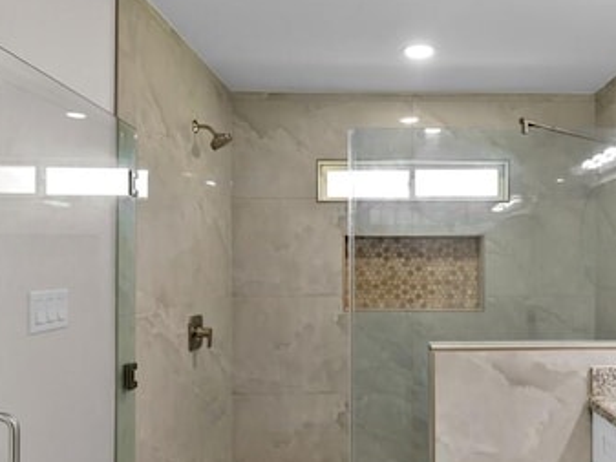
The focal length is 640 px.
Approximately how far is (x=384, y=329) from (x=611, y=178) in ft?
3.38

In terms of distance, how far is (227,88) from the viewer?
12.6 feet

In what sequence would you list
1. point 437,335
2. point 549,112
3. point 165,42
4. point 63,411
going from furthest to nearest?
point 549,112 → point 165,42 → point 437,335 → point 63,411

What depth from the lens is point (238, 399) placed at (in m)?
3.86

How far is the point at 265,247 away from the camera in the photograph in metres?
3.88

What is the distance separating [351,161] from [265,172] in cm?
165

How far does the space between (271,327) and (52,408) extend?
6.78 feet

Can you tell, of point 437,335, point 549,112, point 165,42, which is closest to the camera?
point 437,335

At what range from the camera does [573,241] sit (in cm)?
225

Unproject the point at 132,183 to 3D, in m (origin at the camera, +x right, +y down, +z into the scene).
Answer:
(-0.61, -0.16, 2.39)

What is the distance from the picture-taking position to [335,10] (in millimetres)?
2631

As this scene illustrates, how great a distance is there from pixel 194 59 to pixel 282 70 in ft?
1.51

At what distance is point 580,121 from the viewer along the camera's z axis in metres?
3.70

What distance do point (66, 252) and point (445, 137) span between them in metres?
1.30

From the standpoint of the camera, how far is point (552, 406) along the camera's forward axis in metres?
2.07

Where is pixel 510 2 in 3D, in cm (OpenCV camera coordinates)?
(80, -89, 245)

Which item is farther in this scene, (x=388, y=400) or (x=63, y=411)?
(x=388, y=400)

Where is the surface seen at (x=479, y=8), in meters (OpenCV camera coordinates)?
(0.69, -0.89, 2.52)

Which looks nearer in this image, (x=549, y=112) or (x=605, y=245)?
(x=605, y=245)

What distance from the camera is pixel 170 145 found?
2.89 metres

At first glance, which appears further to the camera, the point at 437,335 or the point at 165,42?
the point at 165,42

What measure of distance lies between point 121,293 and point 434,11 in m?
1.62

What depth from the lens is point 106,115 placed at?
2.17m
